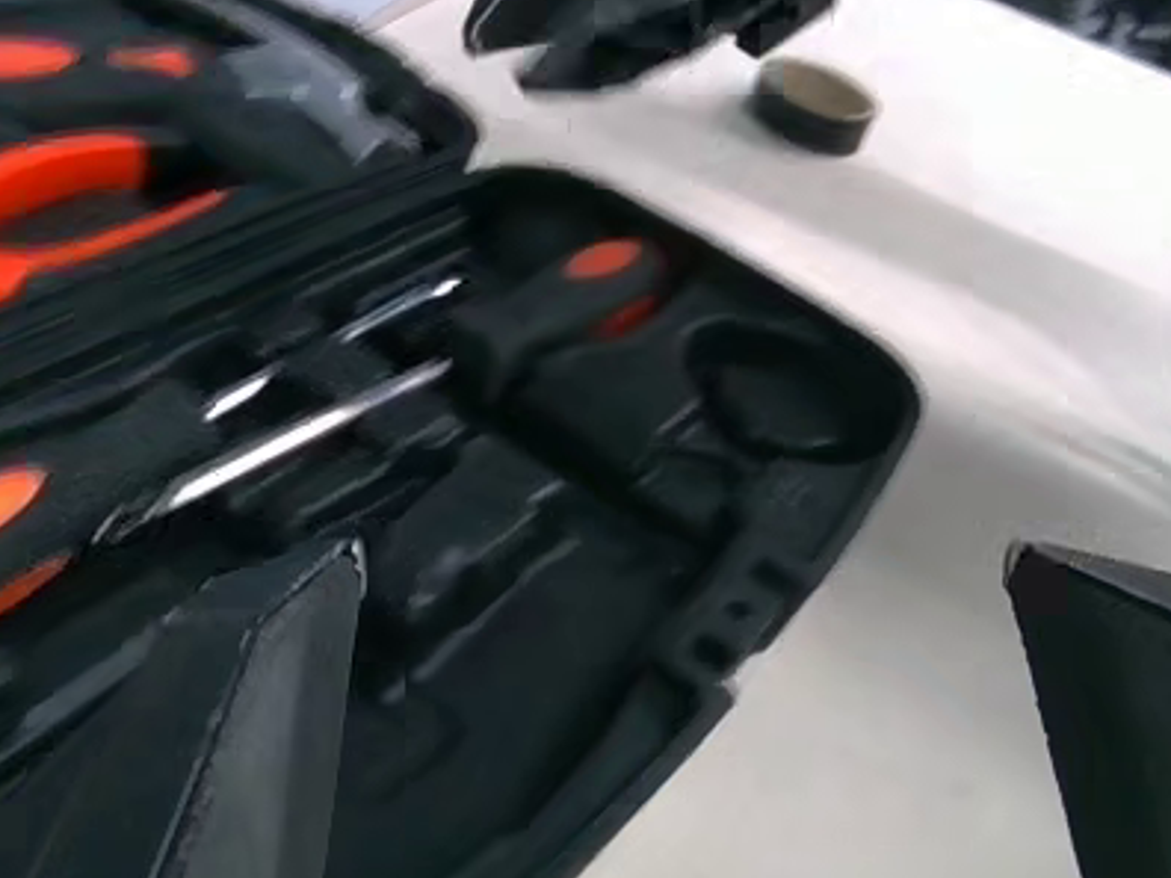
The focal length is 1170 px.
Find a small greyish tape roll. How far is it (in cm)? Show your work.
Location: (811, 104)
Edge pixels: (755, 84), (868, 129)
Apparent size = sqrt((868 - 755)**2 + (129 - 84)**2) = 122 px
Physical size ~ 4.6 cm
Distance = focal length * physical size / apparent size = 1170 * 4.6 / 122 = 44.1 cm
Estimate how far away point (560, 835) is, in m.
0.177
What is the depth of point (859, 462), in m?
0.267
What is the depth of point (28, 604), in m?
0.186
